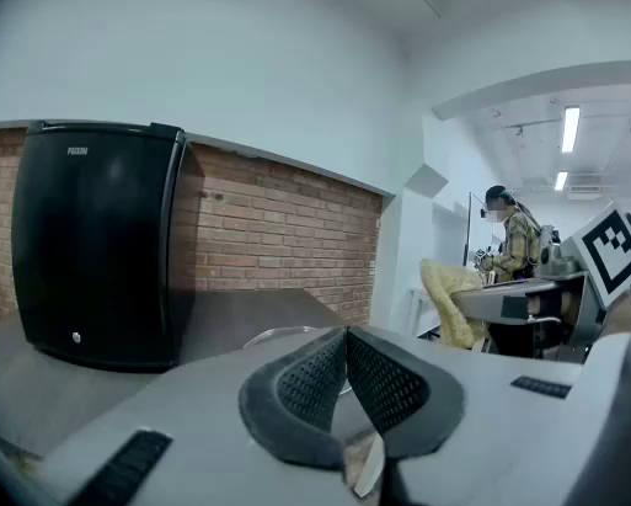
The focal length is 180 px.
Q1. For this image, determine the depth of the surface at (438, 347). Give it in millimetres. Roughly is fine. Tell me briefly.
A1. The surface at (438, 347) appears at a camera distance of 66 millimeters.

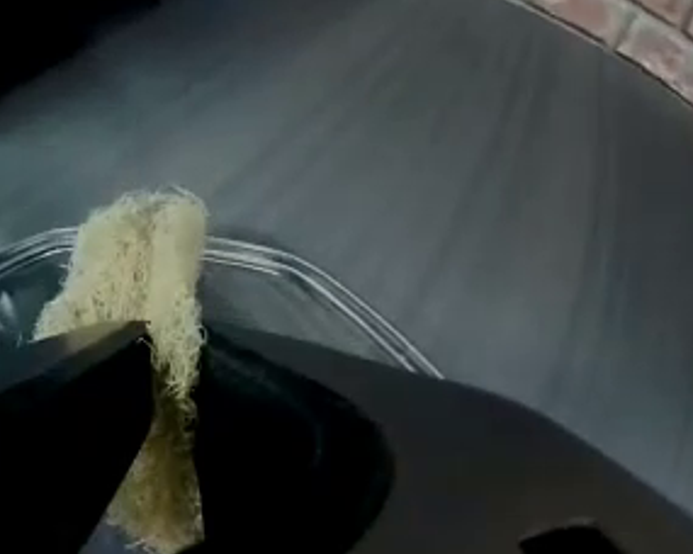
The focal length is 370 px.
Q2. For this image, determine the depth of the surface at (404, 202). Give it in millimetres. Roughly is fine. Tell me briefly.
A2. The surface at (404, 202) appears at a camera distance of 217 millimeters.

